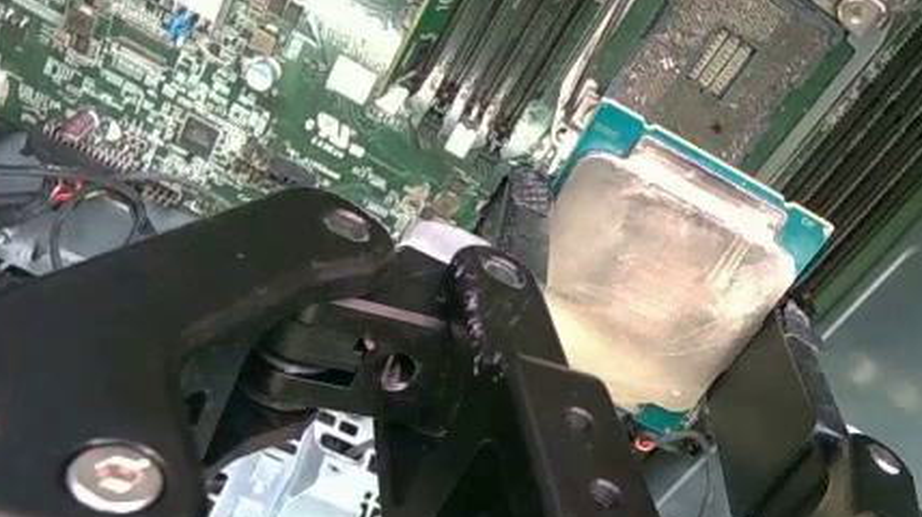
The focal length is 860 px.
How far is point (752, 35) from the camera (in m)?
0.26
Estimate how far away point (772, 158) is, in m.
0.28
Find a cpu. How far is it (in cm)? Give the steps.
Pixel: (658, 261)
Edges: (549, 215), (752, 333)
Apparent span = sqrt((752 - 549)^2 + (333 - 215)^2) = 235 px
Physical span ≈ 4.1 cm
Depth = focal length * physical span / apparent span = 860 * 4.1 / 235 = 15.0 cm
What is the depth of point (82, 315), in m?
0.07
